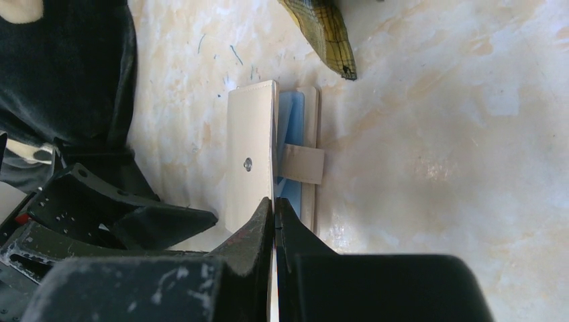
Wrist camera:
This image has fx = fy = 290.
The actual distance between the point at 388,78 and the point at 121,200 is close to 21.4cm.
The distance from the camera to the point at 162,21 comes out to 31.5cm.
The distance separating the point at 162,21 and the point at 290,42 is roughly 19.3cm.
